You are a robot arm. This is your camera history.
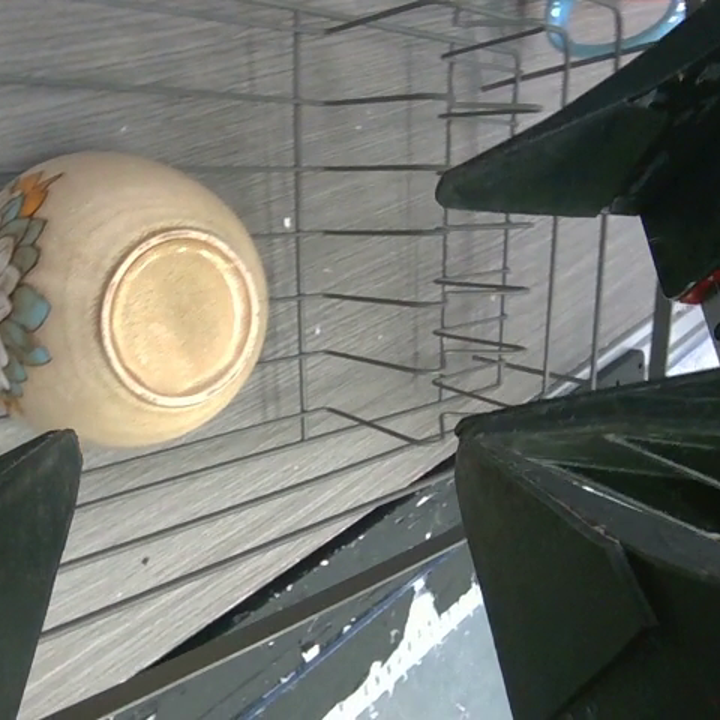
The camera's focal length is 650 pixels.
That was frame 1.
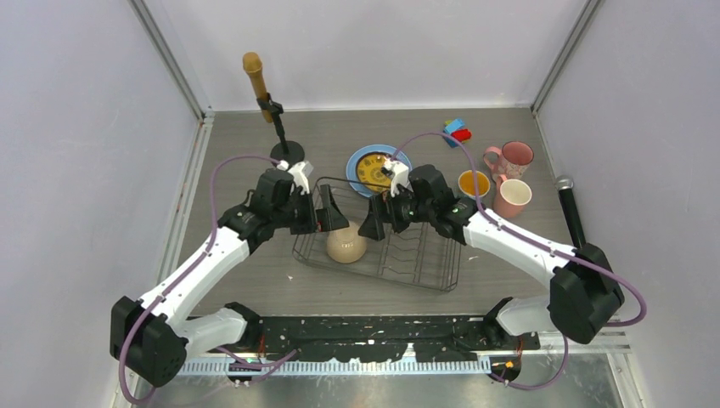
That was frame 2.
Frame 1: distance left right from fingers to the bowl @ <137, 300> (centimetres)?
Should be 3.9 centimetres left.
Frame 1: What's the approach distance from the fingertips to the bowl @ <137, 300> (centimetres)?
About 6.1 centimetres along the axis.
